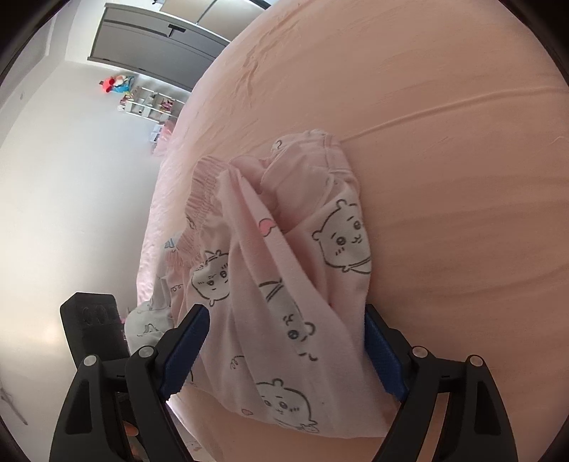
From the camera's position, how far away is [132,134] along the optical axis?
1.666 m

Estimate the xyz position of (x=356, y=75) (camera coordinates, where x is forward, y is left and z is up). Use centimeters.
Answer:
(11.6, -5.2, 12.4)

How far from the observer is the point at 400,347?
6.8cm

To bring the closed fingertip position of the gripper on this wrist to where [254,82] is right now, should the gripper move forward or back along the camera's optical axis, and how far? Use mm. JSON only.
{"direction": "forward", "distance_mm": 120}

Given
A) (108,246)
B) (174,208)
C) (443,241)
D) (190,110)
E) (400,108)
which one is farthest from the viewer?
(108,246)

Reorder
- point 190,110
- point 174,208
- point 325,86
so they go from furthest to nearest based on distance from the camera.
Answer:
point 190,110 → point 174,208 → point 325,86

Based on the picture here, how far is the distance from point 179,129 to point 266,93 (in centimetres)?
71.1

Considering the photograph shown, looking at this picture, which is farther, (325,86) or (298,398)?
(325,86)

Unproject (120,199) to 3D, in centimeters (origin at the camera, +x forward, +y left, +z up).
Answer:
(162.3, 152.2, 46.2)

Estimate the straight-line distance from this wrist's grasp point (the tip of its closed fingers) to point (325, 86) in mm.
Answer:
166

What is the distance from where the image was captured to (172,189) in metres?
0.458

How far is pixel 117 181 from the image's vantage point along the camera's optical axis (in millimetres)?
1591

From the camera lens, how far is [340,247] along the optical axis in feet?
0.331

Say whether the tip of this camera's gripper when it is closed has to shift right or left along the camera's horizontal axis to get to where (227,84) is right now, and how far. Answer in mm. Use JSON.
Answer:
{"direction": "left", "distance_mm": 119}

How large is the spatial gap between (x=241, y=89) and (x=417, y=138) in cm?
30.9

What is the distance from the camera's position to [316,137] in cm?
12.4

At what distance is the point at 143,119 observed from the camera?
1.729 metres

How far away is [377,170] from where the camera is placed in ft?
0.321

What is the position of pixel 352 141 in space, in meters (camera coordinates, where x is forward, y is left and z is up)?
(0.112, -0.039, 0.061)

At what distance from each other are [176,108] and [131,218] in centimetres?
131.8

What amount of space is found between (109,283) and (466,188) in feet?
7.191

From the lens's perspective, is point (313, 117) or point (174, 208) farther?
point (174, 208)

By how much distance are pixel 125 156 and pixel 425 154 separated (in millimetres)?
2408

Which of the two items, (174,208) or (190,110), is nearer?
(174,208)

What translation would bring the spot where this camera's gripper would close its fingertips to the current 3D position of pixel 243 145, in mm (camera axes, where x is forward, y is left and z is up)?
(85, 44, 146)

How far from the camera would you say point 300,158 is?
0.398 ft

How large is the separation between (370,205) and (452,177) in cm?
4.2
